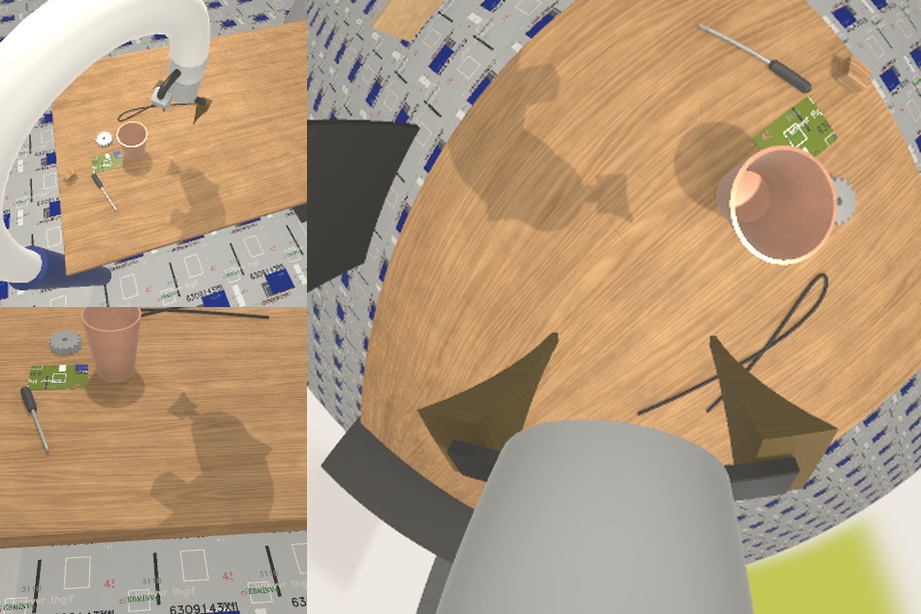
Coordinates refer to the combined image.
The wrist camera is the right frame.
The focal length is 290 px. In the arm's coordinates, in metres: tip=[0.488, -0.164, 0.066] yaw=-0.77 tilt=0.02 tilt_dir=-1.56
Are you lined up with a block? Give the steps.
Block: pixel (852, 74)
Going straight down, the gripper lands at: (641, 258)
Error right in the picture ≈ 0.203 m
Error up in the picture ≈ 0.212 m
Picture right, in the arm's axes = (cos(yaw), sin(yaw)) = (cos(-0.77), sin(-0.77)) = (0.718, -0.696)
Picture up, in the arm's axes = (-sin(yaw), cos(yaw)) = (0.696, 0.718)
Move = error right × picture right + error up × picture up = 0.203 × (0.718, -0.696) + 0.212 × (0.696, 0.718) = (0.293, 0.011) m
Target = tip + move = (0.488, -0.164) + (0.293, 0.011) = (0.781, -0.153) m
Length of the move = √(0.293² + 0.011²) = 0.293 m
Lined up (within 0.02 m)? 0.293 ≥ 0.02, so no
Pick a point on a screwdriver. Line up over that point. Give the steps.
Screwdriver: pixel (771, 64)
Going straight down, the gripper lands at: (641, 258)
Error right in the picture ≈ 0.118 m
Error up in the picture ≈ 0.202 m
Picture right, in the arm's axes = (cos(yaw), sin(yaw)) = (cos(-0.77), sin(-0.77)) = (0.718, -0.696)
Picture up, in the arm's axes = (-sin(yaw), cos(yaw)) = (0.696, 0.718)
Move = error right × picture right + error up × picture up = 0.118 × (0.718, -0.696) + 0.202 × (0.696, 0.718) = (0.225, 0.063) m
Target = tip + move = (0.488, -0.164) + (0.225, 0.063) = (0.713, -0.101) m
Length of the move = √(0.225² + 0.063²) = 0.234 m
Lined up before the move (within 0.02 m)? 0.234 ≥ 0.02, so no
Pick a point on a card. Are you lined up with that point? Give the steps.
Card: pixel (798, 130)
Going straight down, the gripper lands at: (641, 258)
Error right in the picture ≈ 0.151 m
Error up in the picture ≈ 0.140 m
Picture right, in the arm's axes = (cos(yaw), sin(yaw)) = (cos(-0.77), sin(-0.77)) = (0.718, -0.696)
Picture up, in the arm's axes = (-sin(yaw), cos(yaw)) = (0.696, 0.718)
Move = error right × picture right + error up × picture up = 0.151 × (0.718, -0.696) + 0.140 × (0.696, 0.718) = (0.206, -0.005) m
Target = tip + move = (0.488, -0.164) + (0.206, -0.005) = (0.694, -0.169) m
Length of the move = √(0.206² + (-0.005)²) = 0.206 m
Lined up (within 0.02 m)? 0.206 ≥ 0.02, so no
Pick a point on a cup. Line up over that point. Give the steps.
Cup: pixel (779, 203)
Going straight down, the gripper lands at: (641, 258)
Error right in the picture ≈ 0.125 m
Error up in the picture ≈ 0.062 m
Picture right, in the arm's axes = (cos(yaw), sin(yaw)) = (cos(-0.77), sin(-0.77)) = (0.718, -0.696)
Picture up, in the arm's axes = (-sin(yaw), cos(yaw)) = (0.696, 0.718)
Move = error right × picture right + error up × picture up = 0.125 × (0.718, -0.696) + 0.062 × (0.696, 0.718) = (0.133, -0.042) m
Target = tip + move = (0.488, -0.164) + (0.133, -0.042) = (0.621, -0.206) m
Length of the move = √(0.133² + (-0.042)²) = 0.139 m
Lined up before the move (within 0.02 m)? 0.139 ≥ 0.02, so no
